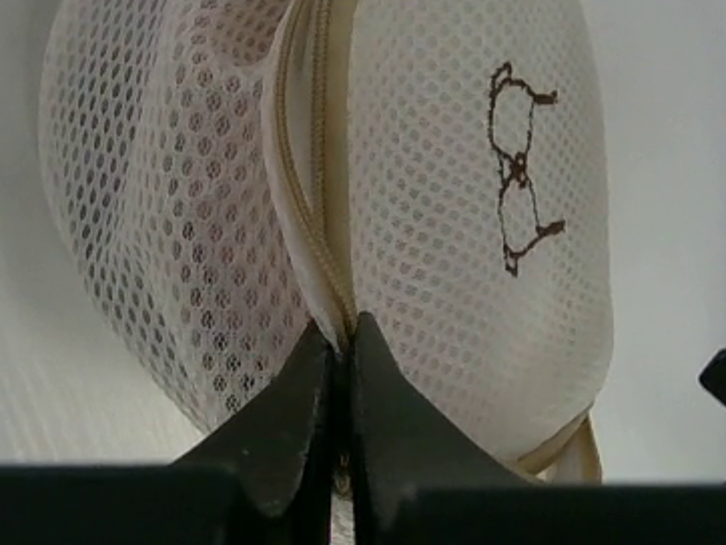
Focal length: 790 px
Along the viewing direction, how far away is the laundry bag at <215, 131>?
The depth is 5.9 in.
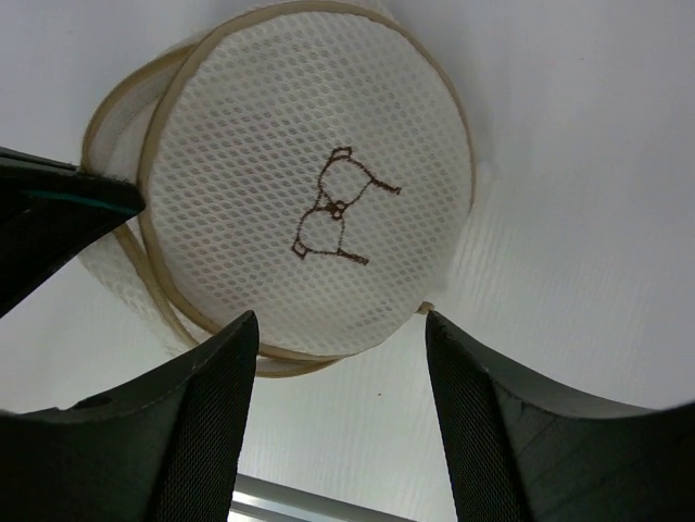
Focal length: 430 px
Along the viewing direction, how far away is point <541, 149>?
The depth is 9.6 in.
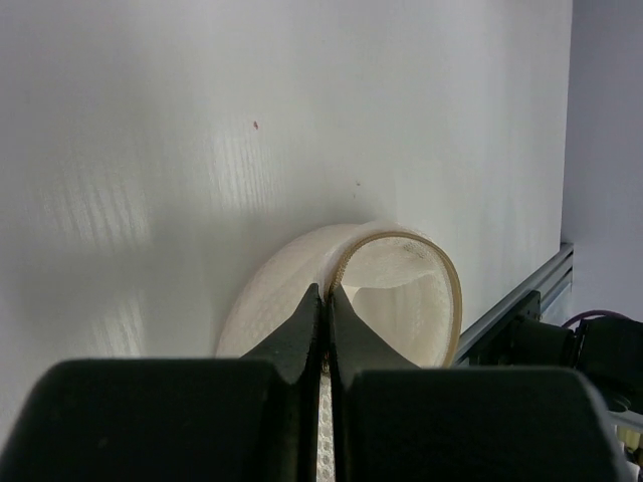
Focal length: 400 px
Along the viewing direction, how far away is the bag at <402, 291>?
The depth is 8.7 in.
